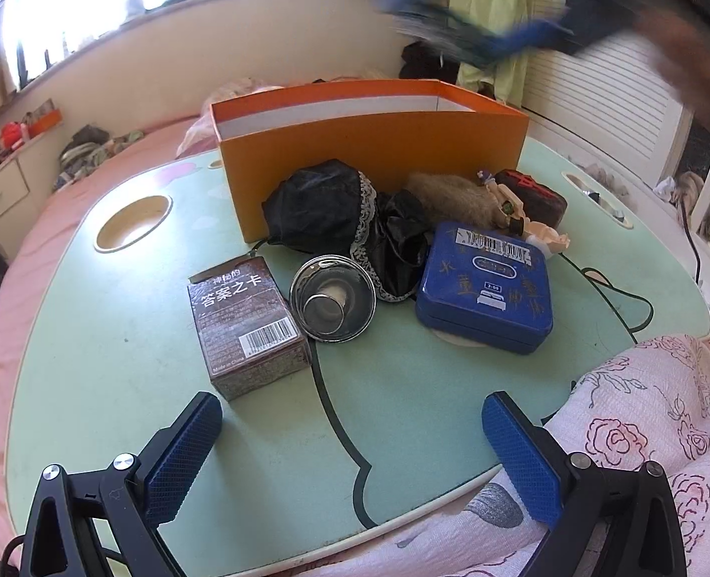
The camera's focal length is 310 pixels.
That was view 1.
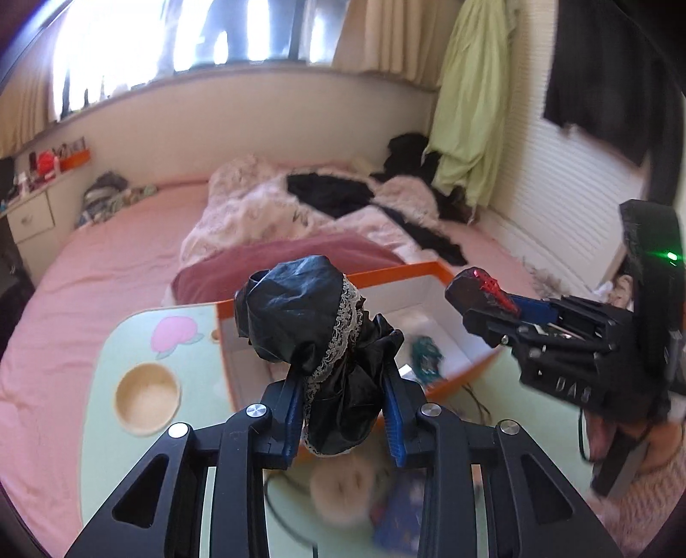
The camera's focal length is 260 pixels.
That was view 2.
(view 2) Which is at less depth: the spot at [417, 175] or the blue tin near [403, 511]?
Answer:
the blue tin near [403, 511]
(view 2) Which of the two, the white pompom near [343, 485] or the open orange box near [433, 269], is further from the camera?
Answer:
the open orange box
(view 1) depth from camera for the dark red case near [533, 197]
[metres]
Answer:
0.180 m
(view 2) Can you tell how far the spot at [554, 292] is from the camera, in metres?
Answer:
0.671 m
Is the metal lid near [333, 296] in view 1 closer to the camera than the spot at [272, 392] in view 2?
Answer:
nope
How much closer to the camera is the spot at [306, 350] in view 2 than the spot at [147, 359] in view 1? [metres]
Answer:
0.025 m
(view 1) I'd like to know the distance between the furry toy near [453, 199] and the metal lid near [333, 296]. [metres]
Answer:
0.094 m
